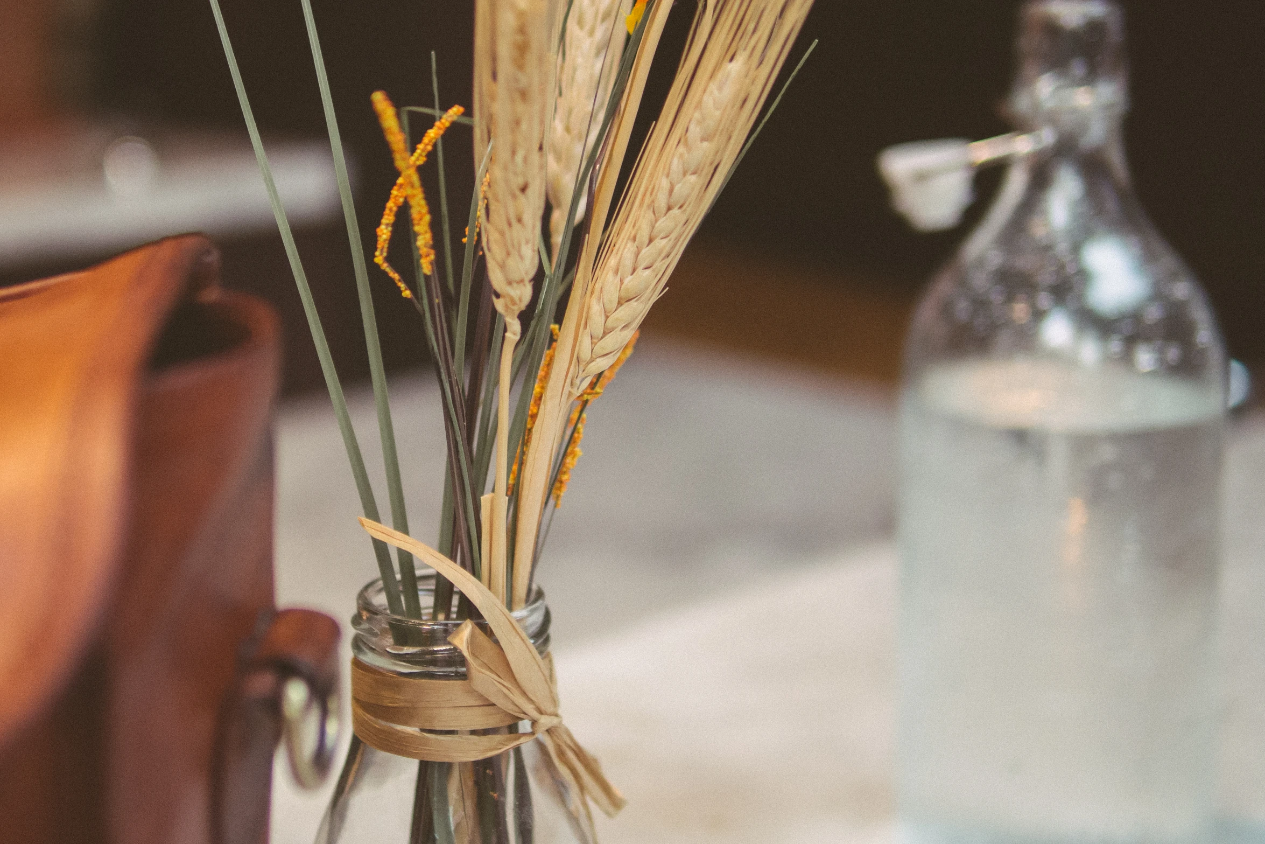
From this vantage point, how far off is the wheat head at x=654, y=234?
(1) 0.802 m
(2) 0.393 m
(2) 0.393 m
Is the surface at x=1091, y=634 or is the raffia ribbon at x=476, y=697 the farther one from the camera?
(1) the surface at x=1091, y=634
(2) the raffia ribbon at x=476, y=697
(1) the surface at x=1091, y=634
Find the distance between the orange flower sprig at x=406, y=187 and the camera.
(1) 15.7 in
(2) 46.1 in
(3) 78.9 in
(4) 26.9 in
(1) 15.7 in
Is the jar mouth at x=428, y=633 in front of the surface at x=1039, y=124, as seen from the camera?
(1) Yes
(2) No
(1) Yes
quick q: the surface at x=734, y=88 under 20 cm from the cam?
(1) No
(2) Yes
(1) No
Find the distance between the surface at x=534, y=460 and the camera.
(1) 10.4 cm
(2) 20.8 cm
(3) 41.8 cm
(3) 41.8 cm
